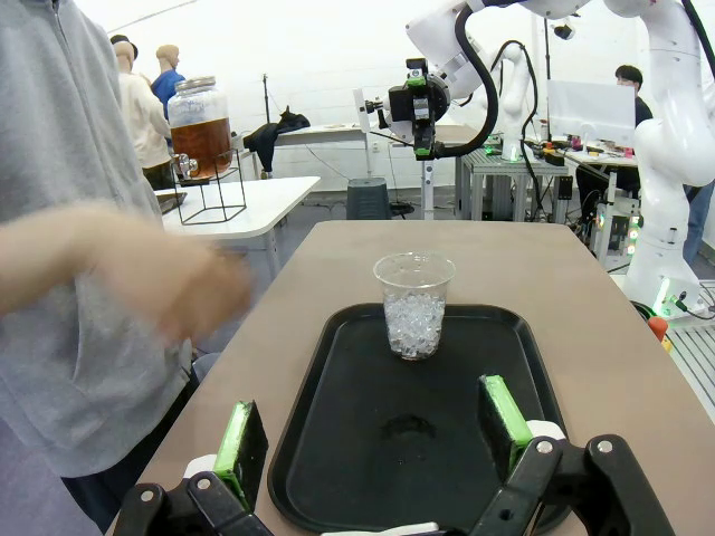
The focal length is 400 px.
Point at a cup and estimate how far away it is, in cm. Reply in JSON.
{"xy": [410, 341], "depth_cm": 45.2}
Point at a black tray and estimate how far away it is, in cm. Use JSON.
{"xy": [383, 451], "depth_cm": 35.0}
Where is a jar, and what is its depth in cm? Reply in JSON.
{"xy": [197, 106], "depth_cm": 89.6}
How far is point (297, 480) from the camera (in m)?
0.323
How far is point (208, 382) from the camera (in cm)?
45.0
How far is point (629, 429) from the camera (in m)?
0.327
